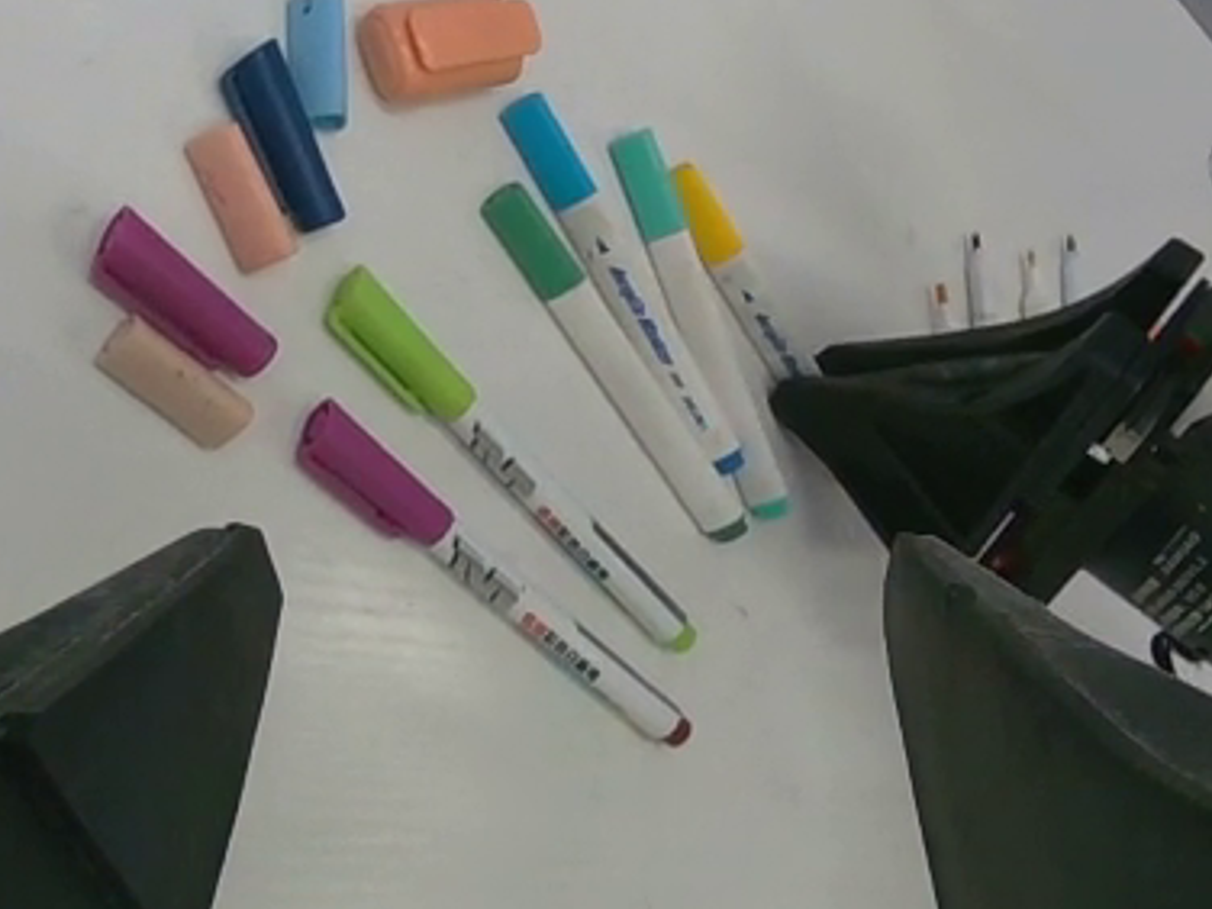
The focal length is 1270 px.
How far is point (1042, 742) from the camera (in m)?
0.092
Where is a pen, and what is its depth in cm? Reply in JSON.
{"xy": [336, 449], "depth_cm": 27.3}
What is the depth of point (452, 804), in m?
0.296
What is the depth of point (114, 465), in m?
0.247
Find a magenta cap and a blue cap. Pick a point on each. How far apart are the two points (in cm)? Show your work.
Magenta cap: at (136, 265), depth: about 24.5 cm
Blue cap: at (530, 127), depth: about 32.8 cm
Gap across the image: about 8.5 cm
Depth gap = 32.8 - 24.5 = 8.3 cm
Total distance = sqrt(gap across the image^2 + depth gap^2) = sqrt(8.5^2 + 8.3^2) = 11.9 cm
